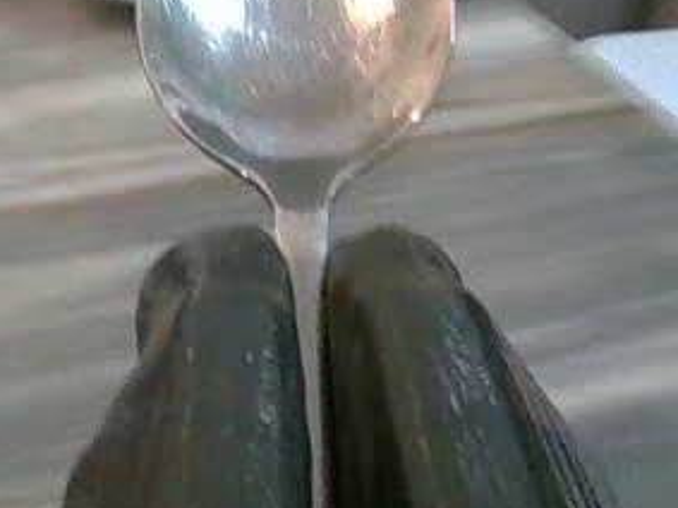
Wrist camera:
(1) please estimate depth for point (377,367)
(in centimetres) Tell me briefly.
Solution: The depth at point (377,367) is 7.3 cm.
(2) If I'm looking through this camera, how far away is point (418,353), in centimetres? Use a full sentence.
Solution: In this image, the depth of point (418,353) is roughly 7.3 cm.
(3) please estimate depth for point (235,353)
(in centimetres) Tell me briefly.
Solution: The distance between the lens and point (235,353) is 7.2 cm.
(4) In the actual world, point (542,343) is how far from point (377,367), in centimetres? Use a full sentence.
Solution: A straight line from point (542,343) to point (377,367) would be 18.9 cm long.
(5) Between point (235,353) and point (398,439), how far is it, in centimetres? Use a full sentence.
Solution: A straight line from point (398,439) to point (235,353) would be 1.4 cm long.
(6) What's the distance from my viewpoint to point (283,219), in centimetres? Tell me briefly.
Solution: Point (283,219) has a depth from the camera of 11.8 cm.
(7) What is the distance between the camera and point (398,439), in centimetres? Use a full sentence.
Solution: From the viewpoint of this photo, point (398,439) is 6.7 cm away.
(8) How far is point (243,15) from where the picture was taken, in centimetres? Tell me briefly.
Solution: Point (243,15) sits 11.8 cm from the camera.
